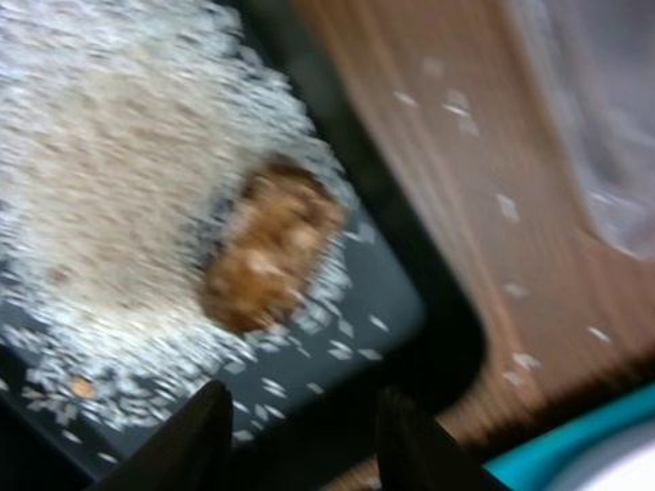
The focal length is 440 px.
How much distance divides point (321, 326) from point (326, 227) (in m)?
0.05

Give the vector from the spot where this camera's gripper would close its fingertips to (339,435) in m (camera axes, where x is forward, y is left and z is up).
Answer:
(0.100, -0.011, -0.050)

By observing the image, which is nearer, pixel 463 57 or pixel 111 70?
pixel 111 70

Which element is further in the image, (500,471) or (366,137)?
(500,471)

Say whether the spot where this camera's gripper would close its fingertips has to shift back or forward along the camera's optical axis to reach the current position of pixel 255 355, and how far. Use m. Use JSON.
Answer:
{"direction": "forward", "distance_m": 0.089}

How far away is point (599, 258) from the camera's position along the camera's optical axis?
20.0cm

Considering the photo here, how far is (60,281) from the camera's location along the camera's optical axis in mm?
162

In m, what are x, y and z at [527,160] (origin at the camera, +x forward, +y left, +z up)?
(0.181, -0.080, 0.034)

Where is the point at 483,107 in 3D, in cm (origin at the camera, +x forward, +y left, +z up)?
(17.2, -6.0, 5.3)

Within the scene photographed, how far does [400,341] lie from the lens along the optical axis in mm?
193

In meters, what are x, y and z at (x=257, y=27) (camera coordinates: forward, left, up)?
(0.148, 0.024, 0.074)

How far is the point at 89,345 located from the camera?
171 millimetres

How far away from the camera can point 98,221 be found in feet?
0.52

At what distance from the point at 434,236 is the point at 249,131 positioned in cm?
8.5

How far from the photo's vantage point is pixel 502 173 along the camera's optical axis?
18.1 cm

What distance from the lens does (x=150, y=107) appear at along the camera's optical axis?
0.15 meters

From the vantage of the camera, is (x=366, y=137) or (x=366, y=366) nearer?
(x=366, y=137)

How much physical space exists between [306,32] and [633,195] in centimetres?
15.1

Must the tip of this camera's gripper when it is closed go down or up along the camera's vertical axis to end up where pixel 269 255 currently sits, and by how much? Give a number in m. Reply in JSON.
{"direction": "up", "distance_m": 0.030}

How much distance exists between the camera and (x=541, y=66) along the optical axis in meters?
0.17

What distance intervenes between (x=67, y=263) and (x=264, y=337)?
0.08 metres

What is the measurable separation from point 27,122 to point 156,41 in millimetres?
52

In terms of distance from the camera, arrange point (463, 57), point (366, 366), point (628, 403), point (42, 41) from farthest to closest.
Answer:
point (628, 403) → point (366, 366) → point (463, 57) → point (42, 41)

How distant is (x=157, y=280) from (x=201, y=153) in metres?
0.05

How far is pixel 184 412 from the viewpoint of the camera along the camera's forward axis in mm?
75

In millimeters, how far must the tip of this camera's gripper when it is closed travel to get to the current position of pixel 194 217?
92

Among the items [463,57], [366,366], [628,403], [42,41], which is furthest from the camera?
[628,403]
